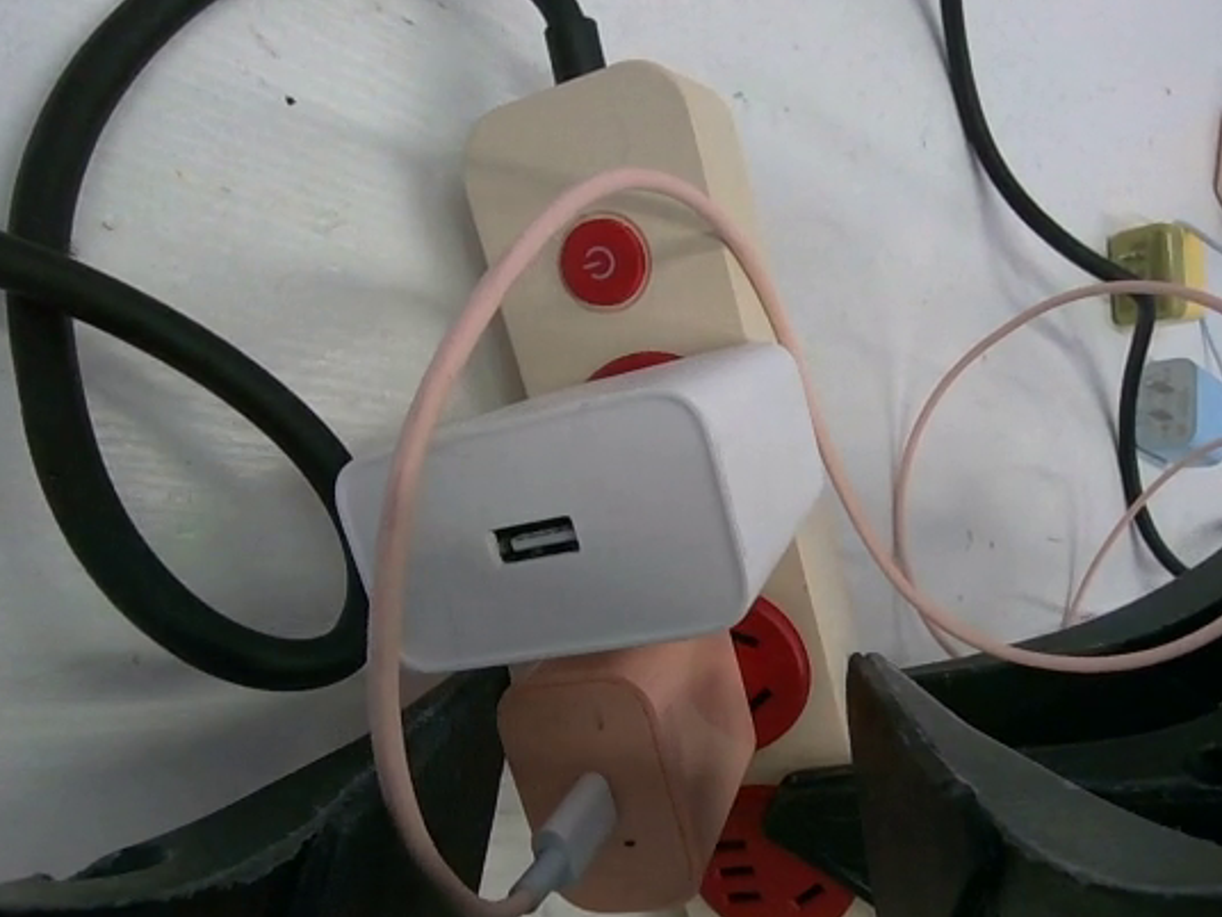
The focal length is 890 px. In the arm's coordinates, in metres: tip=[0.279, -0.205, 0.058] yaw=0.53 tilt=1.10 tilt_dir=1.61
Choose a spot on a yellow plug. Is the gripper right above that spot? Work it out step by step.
Yellow plug: at (1159, 252)
Spot straight below the gripper: (681, 669)
Gap right in the picture ~ 0.287 m
Gap up in the picture ~ 0.154 m
Picture right, in the arm's axes = (cos(yaw), sin(yaw)) = (cos(0.53), sin(0.53)) = (0.863, 0.506)
Picture up, in the arm's axes = (-sin(yaw), cos(yaw)) = (-0.506, 0.863)
Move = gap right * picture right + gap up * picture up = 0.287 * (0.863, 0.506) + 0.154 * (-0.506, 0.863) = (0.170, 0.278) m
Goal = tip + move = (0.279, -0.205) + (0.170, 0.278) = (0.449, 0.073) m
Length of the move = sqrt(0.170**2 + 0.278**2) = 0.326 m
Lined up (within 0.02 m)? 0.326 >= 0.02, so no
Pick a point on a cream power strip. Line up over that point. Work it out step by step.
Cream power strip: at (637, 288)
Spot straight below the gripper: (681, 669)
Gap right in the picture ~ -0.005 m
Gap up in the picture ~ 0.064 m
Picture right, in the arm's axes = (cos(yaw), sin(yaw)) = (cos(0.53), sin(0.53)) = (0.863, 0.506)
Picture up, in the arm's axes = (-sin(yaw), cos(yaw)) = (-0.506, 0.863)
Move = gap right * picture right + gap up * picture up = -0.005 * (0.863, 0.506) + 0.064 * (-0.506, 0.863) = (-0.037, 0.053) m
Goal = tip + move = (0.279, -0.205) + (-0.037, 0.053) = (0.242, -0.152) m
Length of the move = sqrt((-0.037)**2 + 0.053**2) = 0.065 m
Lined up to begin with (within 0.02 m)? 0.065 >= 0.02, so no
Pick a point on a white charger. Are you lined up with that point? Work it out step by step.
White charger: at (557, 480)
Spot straight below the gripper: (681, 669)
Gap right in the picture ~ -0.041 m
Gap up in the picture ~ 0.026 m
Picture right, in the arm's axes = (cos(yaw), sin(yaw)) = (cos(0.53), sin(0.53)) = (0.863, 0.506)
Picture up, in the arm's axes = (-sin(yaw), cos(yaw)) = (-0.506, 0.863)
Move = gap right * picture right + gap up * picture up = -0.041 * (0.863, 0.506) + 0.026 * (-0.506, 0.863) = (-0.049, 0.002) m
Goal = tip + move = (0.279, -0.205) + (-0.049, 0.002) = (0.230, -0.203) m
Length of the move = sqrt((-0.049)**2 + 0.002**2) = 0.049 m
Lined up (within 0.02 m)? 0.049 >= 0.02, so no
